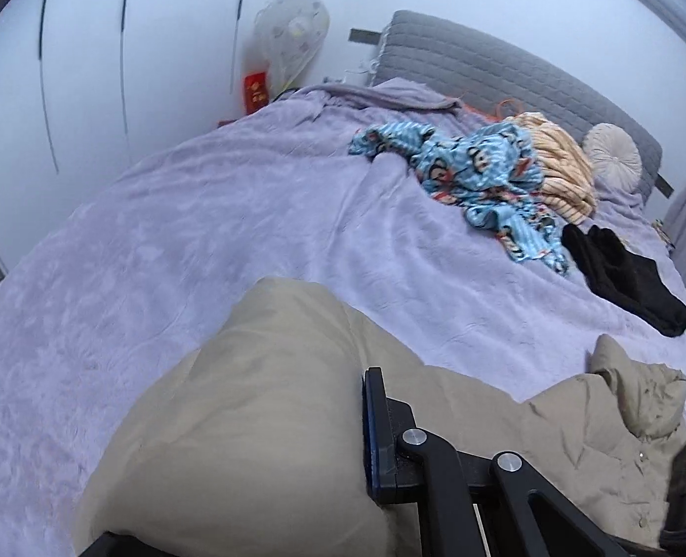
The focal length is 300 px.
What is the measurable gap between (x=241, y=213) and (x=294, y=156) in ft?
0.688

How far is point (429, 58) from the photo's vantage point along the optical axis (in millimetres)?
1103

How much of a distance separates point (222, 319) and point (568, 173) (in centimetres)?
90.9

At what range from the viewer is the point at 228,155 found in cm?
44.0

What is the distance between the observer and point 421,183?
53.6cm

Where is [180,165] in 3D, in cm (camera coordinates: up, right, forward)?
(17.8, -25.2, 39.9)

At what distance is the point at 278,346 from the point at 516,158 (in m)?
0.584

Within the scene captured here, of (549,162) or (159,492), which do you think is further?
(549,162)

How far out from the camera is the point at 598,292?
0.421m

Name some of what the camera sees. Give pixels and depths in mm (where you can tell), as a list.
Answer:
- hood (648, 395)
- black garment (624, 277)
- bed (204, 208): 344 mm
- peach striped cloth (558, 168): 664 mm
- blue monkey-print garment (475, 168): 465 mm

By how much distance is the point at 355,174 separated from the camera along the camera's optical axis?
1.562ft

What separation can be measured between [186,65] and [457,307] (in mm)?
1591

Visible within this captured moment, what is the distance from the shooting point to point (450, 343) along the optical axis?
0.279 meters

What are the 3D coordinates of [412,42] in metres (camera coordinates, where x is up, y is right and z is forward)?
(1.126, 0.312, 1.088)

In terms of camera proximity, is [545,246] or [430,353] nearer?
[430,353]

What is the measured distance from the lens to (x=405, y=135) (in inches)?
22.72

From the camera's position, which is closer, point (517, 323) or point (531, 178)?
point (517, 323)

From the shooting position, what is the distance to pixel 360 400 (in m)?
0.098
